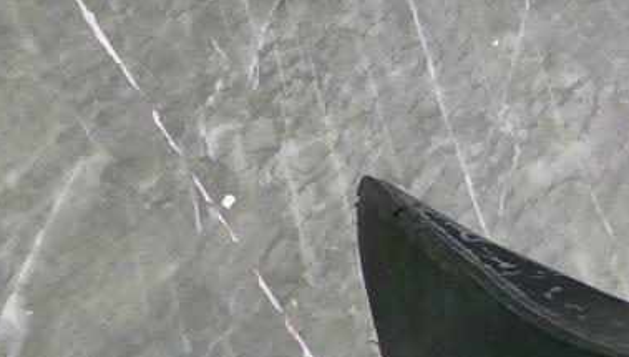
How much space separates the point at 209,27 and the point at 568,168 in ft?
0.741

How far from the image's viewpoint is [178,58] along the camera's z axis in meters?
0.390

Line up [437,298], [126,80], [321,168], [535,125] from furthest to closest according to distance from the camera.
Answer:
1. [535,125]
2. [321,168]
3. [126,80]
4. [437,298]

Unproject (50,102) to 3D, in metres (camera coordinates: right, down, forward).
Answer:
(-0.139, -0.039, 0.359)

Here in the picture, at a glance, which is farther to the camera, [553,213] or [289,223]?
[553,213]

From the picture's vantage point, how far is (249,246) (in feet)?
1.232

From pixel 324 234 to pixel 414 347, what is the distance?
271 millimetres

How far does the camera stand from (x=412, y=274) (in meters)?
0.120

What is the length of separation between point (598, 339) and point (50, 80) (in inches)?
13.27

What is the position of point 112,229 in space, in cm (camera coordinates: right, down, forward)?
(-10.2, 2.6, 35.3)

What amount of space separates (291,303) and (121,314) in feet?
0.282

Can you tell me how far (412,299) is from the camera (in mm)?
121

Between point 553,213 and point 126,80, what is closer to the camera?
point 126,80

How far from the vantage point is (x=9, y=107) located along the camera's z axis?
1.151 ft

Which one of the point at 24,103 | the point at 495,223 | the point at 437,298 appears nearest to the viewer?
the point at 437,298

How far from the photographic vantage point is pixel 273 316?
370mm

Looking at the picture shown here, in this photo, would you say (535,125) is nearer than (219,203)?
No

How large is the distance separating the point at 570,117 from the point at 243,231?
220 millimetres

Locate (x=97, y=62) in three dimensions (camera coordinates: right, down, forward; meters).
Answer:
(-0.118, -0.063, 0.374)

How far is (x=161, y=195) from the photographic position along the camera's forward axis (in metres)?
0.367

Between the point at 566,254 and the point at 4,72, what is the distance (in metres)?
0.326

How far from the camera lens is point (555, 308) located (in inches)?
3.52

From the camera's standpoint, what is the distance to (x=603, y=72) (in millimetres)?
485
